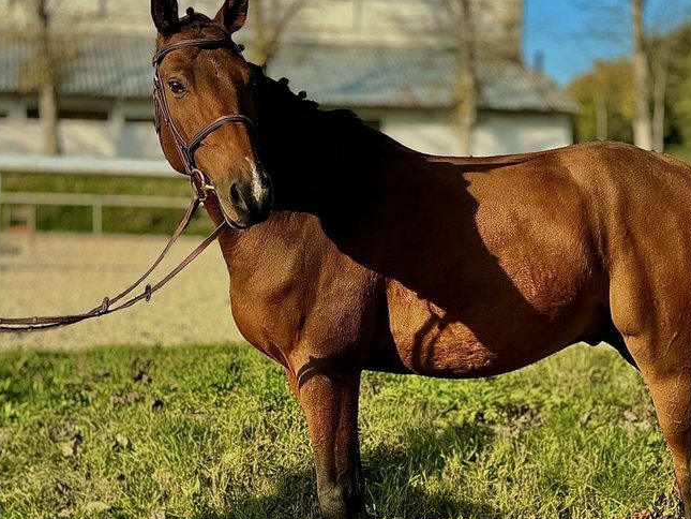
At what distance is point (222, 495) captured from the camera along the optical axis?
5467 mm

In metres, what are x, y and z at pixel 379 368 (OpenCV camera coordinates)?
(0.12, 0.37, 4.21)

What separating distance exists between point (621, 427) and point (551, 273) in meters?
2.13

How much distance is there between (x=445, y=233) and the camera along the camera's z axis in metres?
4.09

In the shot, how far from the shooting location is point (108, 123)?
4131 cm

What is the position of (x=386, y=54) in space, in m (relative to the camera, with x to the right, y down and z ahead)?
(1.51, -7.51, 45.21)

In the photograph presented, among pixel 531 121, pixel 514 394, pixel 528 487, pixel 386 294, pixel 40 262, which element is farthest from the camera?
pixel 531 121

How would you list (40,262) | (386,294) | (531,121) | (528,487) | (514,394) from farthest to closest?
(531,121)
(40,262)
(514,394)
(528,487)
(386,294)

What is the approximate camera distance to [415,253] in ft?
13.3

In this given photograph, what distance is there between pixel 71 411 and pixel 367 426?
5.21 ft

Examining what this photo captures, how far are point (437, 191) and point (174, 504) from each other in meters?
2.11

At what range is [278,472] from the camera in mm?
5616

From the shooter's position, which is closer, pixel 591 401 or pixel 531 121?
pixel 591 401

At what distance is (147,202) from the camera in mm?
28005

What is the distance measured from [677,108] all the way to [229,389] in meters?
69.9

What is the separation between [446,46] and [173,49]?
35179 millimetres

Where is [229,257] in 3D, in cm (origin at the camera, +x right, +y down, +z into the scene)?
(-38, 0, 410)

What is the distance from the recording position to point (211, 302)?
12.8 metres

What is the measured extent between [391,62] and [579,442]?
39524 mm

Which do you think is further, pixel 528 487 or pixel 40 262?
pixel 40 262

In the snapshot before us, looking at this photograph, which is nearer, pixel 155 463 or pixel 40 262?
pixel 155 463

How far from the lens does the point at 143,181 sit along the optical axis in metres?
33.1

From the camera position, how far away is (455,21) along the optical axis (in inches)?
1439
